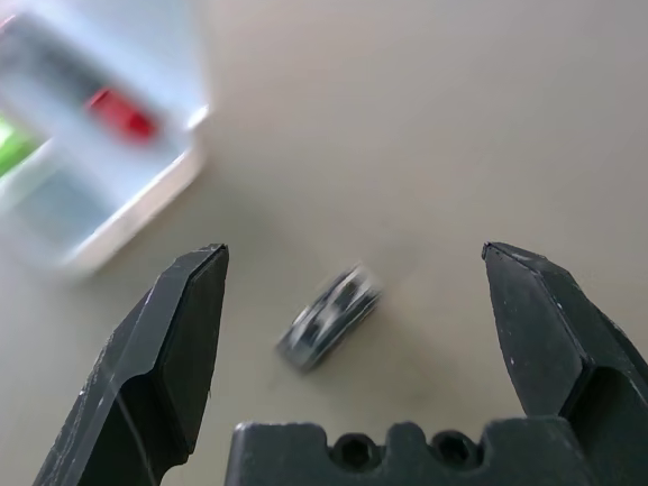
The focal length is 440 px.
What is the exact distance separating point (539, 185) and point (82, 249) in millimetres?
217

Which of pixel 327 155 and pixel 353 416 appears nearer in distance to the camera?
pixel 353 416

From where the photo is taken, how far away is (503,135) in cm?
22.8

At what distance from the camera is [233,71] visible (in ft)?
0.842

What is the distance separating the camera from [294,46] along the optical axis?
26.4cm

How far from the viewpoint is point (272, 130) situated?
0.236 m

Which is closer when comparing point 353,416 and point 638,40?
point 353,416

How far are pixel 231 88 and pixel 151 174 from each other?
7.2 cm

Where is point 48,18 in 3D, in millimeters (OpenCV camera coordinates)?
(-165, -134, 259)

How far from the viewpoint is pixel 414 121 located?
0.769ft

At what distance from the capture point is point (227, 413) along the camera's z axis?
17.5 centimetres

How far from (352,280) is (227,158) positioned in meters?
0.094

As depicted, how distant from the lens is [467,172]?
21.9 cm

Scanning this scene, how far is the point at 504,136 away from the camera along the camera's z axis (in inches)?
8.96

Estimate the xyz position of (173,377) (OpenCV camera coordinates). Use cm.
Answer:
(-2.9, 2.6, 8.4)

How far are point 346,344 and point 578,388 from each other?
0.373 feet

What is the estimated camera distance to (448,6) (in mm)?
273

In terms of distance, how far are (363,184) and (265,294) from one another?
7.2 cm

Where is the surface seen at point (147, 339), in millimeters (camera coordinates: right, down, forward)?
(-34, 18, 84)

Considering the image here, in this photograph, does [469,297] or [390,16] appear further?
[390,16]

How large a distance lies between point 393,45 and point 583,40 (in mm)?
110
